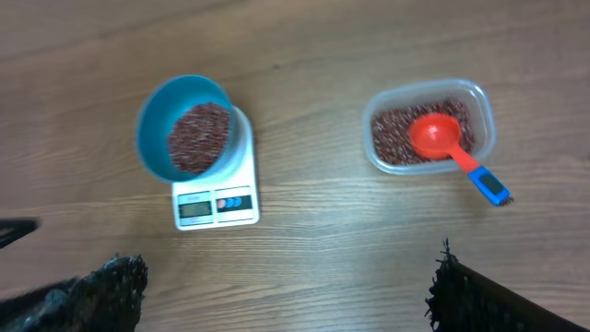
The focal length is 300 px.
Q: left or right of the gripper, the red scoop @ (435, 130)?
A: right
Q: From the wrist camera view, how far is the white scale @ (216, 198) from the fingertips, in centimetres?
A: 43.4 cm
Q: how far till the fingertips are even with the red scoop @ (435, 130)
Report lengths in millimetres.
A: 319 mm
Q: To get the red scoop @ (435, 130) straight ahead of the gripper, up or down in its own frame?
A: down
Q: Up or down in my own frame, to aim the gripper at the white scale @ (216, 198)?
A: down
